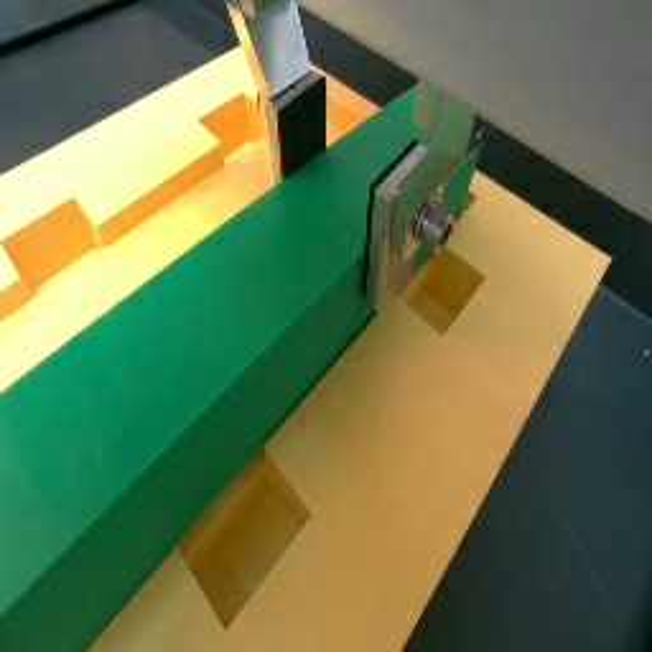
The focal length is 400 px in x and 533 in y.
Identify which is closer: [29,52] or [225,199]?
[225,199]

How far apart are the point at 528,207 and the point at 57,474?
196 millimetres

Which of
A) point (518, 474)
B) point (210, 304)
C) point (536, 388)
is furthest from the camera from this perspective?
point (518, 474)

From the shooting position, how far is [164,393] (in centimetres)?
9.5

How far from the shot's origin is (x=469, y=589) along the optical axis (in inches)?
6.23

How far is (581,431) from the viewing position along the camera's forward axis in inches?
7.54

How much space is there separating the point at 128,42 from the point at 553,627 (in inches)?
17.76

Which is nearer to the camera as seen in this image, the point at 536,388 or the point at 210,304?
the point at 210,304

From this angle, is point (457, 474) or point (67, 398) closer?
point (67, 398)

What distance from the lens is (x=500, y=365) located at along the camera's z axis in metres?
0.143

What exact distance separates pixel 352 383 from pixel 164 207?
121mm

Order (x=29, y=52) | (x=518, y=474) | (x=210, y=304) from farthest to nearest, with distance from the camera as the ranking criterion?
(x=29, y=52) → (x=518, y=474) → (x=210, y=304)

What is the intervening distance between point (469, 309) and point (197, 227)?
125 millimetres

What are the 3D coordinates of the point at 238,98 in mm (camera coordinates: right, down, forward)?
(-47, -99, 230)

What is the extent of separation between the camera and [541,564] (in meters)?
0.163

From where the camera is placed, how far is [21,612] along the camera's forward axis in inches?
3.00

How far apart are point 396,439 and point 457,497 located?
22mm

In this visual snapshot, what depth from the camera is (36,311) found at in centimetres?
16.3

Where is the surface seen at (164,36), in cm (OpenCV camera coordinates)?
(-14.8, -20.7, 37.7)

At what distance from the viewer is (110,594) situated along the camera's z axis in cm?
9.7

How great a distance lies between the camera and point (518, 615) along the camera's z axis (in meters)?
0.154

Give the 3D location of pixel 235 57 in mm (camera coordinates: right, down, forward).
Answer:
(-53, -127, 250)

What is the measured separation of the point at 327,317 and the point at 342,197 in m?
0.034
